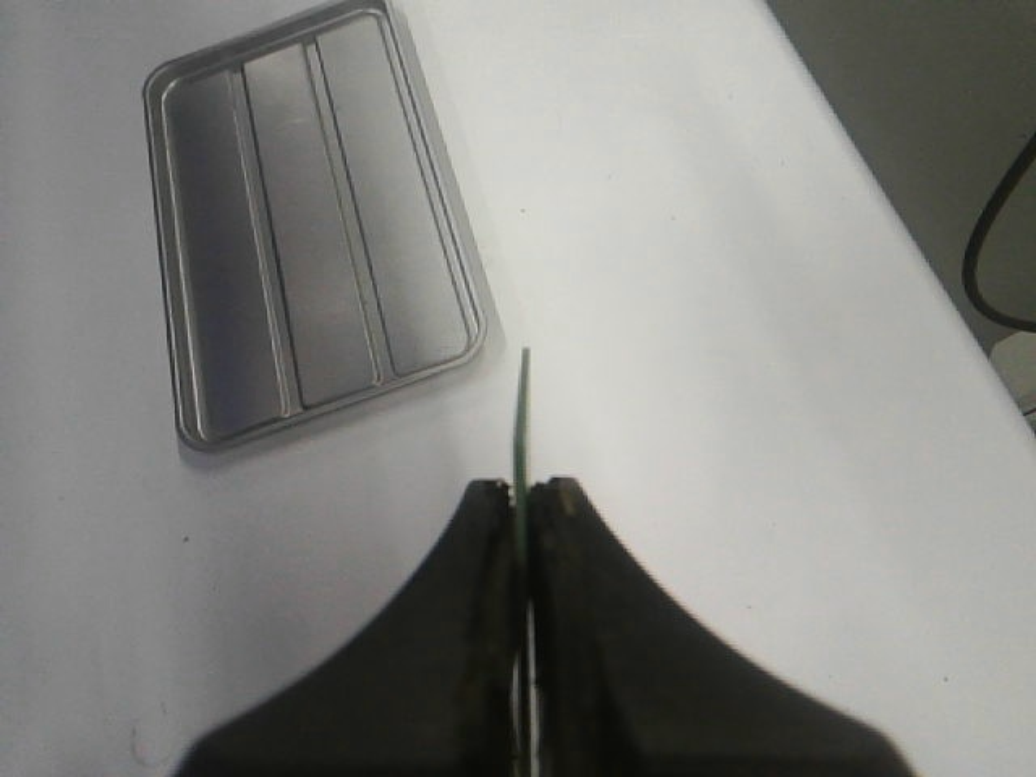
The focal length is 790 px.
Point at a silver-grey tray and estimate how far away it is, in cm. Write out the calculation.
Location: (318, 251)
Endpoints: (162, 261), (448, 172)
Size in the image = √((448 - 162)² + (261 - 172)²) = 300 px
Physical size ≈ 14.8 cm
Depth = focal length · physical size / size in the image = 790 · 14.8 / 300 = 39.0 cm
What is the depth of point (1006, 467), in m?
0.294
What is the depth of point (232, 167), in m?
0.419
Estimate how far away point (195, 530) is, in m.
0.345
